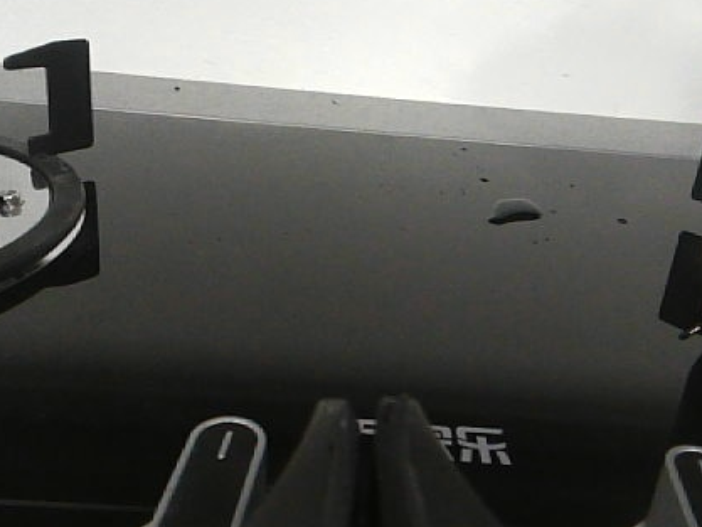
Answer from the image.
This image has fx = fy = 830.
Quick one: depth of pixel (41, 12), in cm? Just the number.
52.5
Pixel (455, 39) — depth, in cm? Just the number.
53.7
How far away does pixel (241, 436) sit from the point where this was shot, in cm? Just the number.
17.1
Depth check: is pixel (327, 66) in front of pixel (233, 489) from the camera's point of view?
No.
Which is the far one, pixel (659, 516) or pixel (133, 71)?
pixel (133, 71)
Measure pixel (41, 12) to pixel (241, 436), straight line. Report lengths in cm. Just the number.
43.8
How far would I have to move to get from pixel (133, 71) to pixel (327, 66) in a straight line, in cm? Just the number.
12.7
